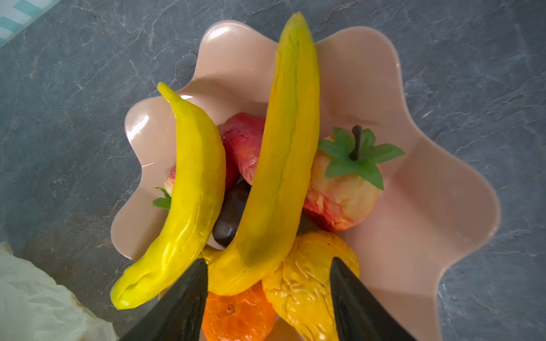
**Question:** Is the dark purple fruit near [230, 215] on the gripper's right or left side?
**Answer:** left

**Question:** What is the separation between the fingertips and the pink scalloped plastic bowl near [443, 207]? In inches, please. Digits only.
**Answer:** 4.0

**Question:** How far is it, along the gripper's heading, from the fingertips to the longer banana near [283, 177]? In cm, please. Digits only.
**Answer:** 2.7

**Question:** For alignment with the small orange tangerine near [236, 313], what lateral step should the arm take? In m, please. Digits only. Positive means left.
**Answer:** +0.024

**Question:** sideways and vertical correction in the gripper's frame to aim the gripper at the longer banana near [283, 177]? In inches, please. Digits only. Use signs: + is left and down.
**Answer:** [-0.3, -1.4]

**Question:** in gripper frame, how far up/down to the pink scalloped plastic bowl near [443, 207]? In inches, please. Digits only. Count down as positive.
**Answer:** -0.8

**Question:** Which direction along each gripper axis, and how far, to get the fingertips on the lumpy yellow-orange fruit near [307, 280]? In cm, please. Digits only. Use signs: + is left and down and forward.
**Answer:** [-2.3, +2.0, +1.1]

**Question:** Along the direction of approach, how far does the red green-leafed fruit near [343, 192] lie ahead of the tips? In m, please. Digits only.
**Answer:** 0.033

